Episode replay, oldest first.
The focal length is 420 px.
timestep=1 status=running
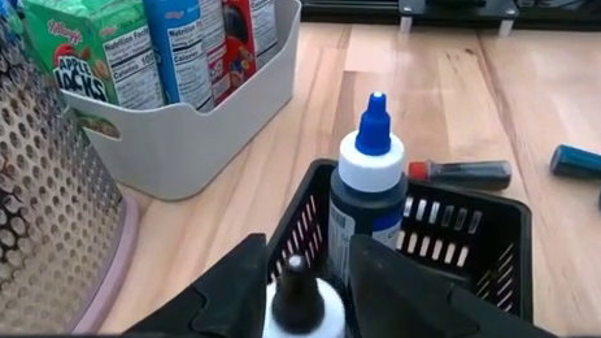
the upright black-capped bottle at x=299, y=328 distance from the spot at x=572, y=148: 272 millimeters
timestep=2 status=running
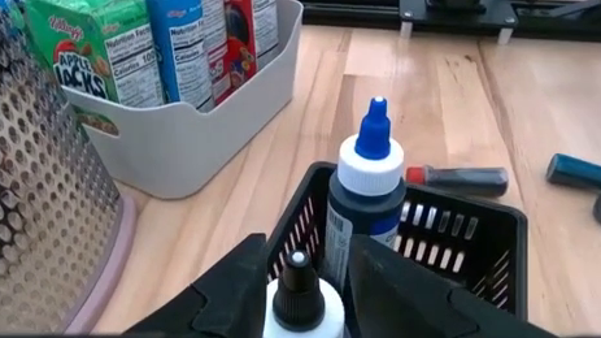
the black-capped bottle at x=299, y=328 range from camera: 120 millimeters
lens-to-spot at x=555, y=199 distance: 302 millimeters
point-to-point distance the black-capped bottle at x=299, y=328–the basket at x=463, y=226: 141 millimeters
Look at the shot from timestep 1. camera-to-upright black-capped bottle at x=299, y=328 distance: 120 millimeters
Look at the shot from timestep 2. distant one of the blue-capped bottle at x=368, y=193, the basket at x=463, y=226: The basket
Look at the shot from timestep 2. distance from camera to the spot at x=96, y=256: 237 millimeters
